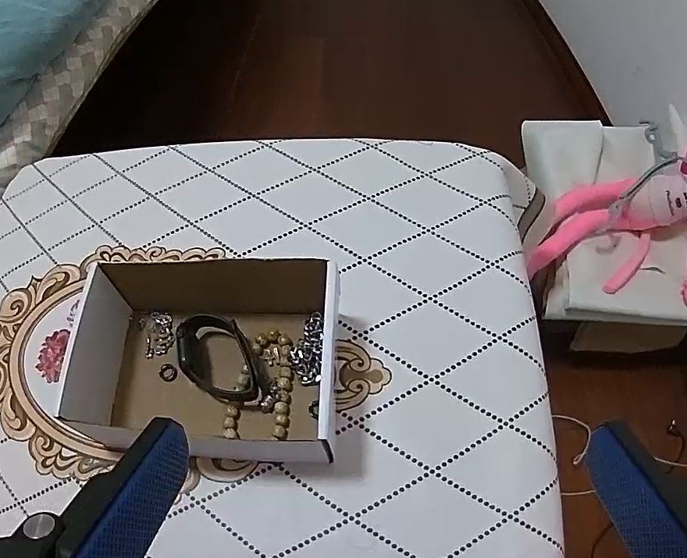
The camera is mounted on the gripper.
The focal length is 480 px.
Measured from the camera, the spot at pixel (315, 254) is 40.2 cm away.
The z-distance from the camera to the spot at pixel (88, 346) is 30.6 cm.
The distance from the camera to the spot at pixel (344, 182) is 44.4 cm.
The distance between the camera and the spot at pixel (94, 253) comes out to 41.5 cm.
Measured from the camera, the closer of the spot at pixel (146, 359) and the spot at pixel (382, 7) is the spot at pixel (146, 359).
